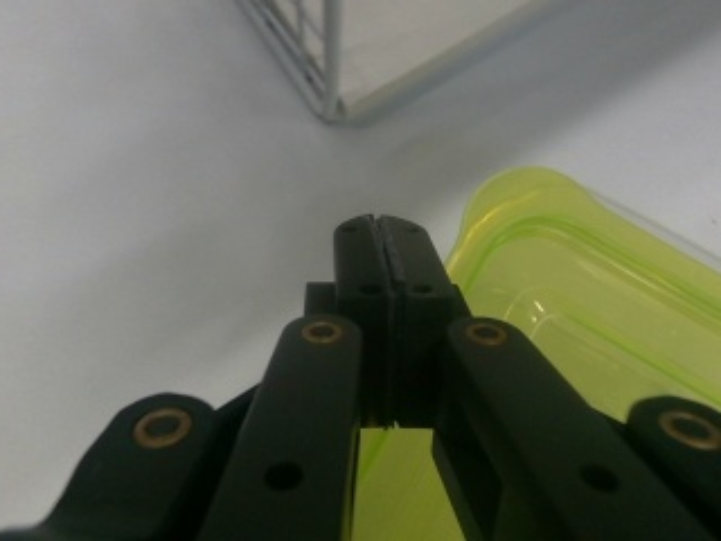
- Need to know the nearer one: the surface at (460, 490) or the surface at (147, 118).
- The surface at (460, 490) sits closer.
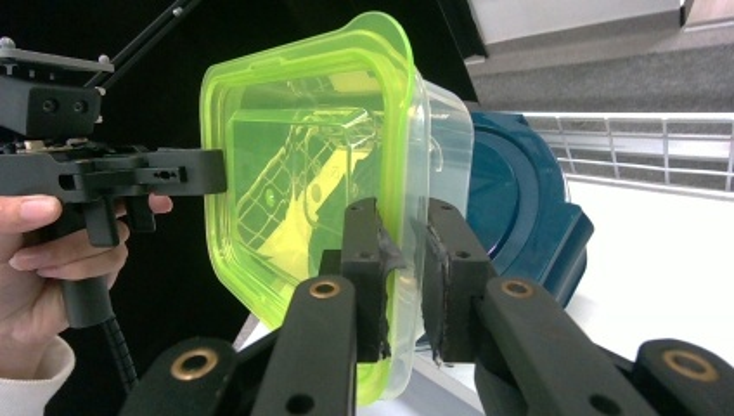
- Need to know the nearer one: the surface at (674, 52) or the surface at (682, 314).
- The surface at (682, 314) sits closer.
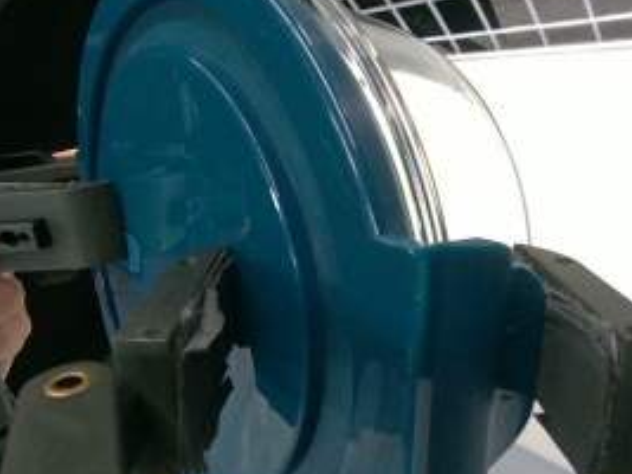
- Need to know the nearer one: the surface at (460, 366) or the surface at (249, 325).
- The surface at (460, 366) sits closer.
